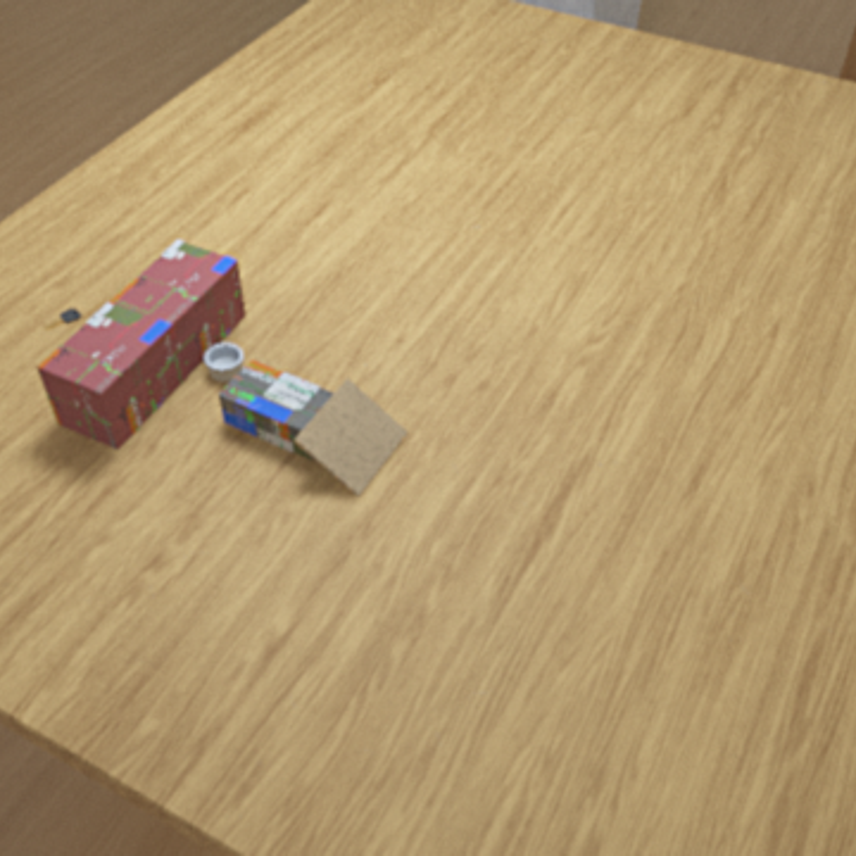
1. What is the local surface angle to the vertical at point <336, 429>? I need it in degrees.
58
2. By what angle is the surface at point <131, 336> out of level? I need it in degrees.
0
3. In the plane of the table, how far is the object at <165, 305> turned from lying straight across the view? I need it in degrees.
63
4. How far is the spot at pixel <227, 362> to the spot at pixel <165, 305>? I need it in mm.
81
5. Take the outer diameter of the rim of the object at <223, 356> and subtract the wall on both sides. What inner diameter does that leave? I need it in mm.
30
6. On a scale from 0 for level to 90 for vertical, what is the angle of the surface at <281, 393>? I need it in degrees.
0
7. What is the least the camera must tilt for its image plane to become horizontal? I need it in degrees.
43
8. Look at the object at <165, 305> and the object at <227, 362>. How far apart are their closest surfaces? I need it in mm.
8
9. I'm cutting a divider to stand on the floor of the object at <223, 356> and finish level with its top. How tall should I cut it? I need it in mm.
14
